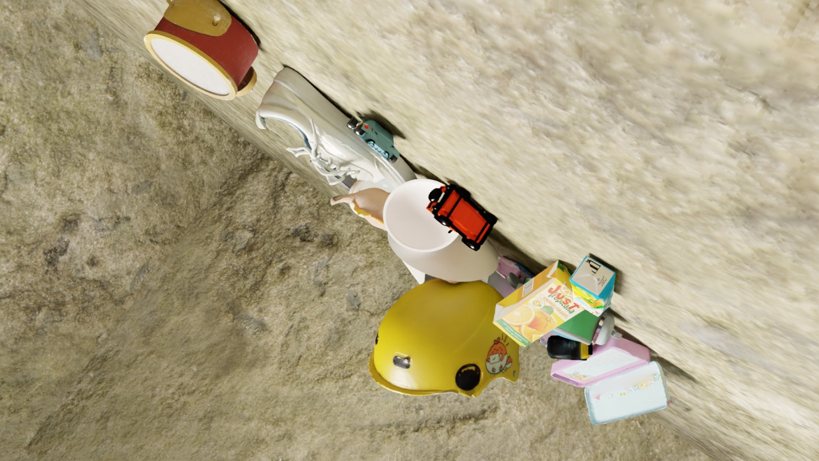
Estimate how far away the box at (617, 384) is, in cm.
99.9
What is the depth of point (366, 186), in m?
1.10
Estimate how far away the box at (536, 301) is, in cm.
104.5
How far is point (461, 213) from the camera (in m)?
0.74
